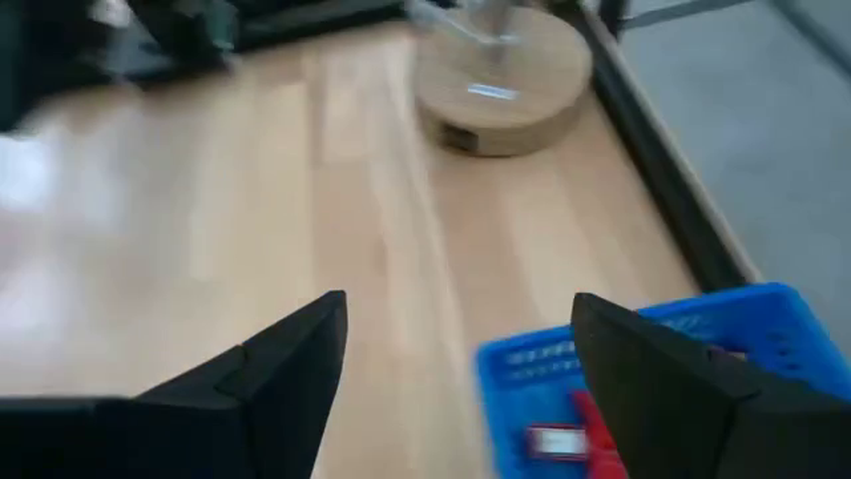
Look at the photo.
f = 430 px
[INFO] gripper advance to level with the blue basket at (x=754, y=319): 9.2 centimetres
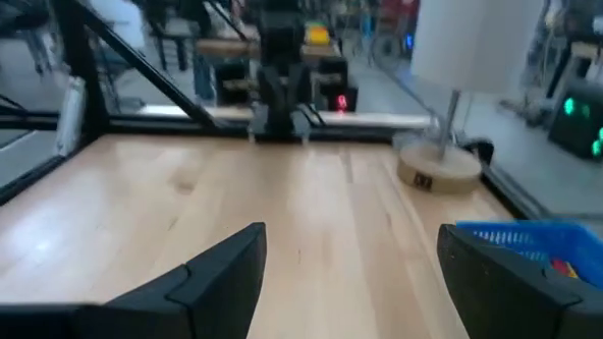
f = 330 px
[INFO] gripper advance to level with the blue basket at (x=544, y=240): 23.7 centimetres
